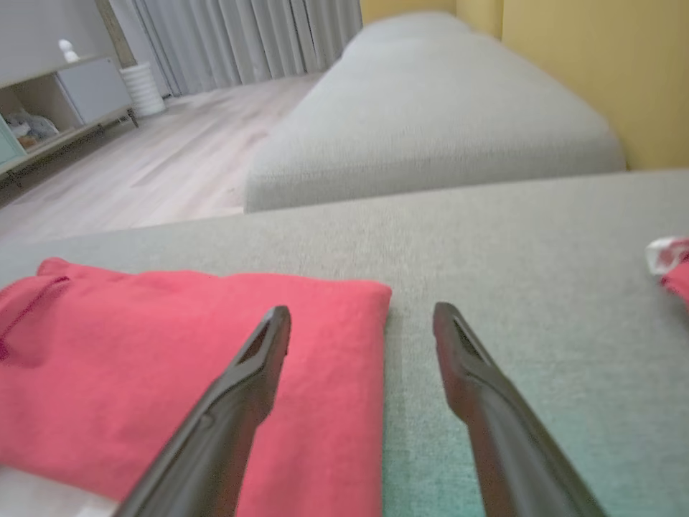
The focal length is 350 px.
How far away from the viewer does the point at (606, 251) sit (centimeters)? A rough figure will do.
20 cm.

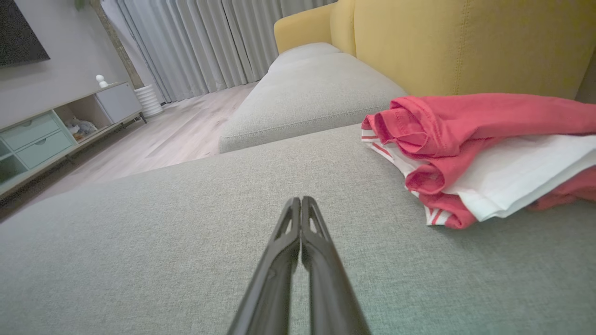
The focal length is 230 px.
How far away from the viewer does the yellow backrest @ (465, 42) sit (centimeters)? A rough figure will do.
44 cm.

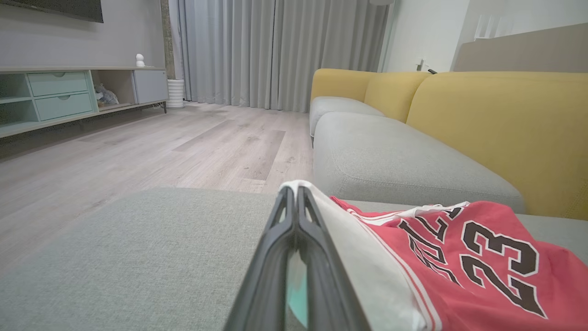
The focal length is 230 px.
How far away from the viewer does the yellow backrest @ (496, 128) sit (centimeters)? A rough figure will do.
78 cm.

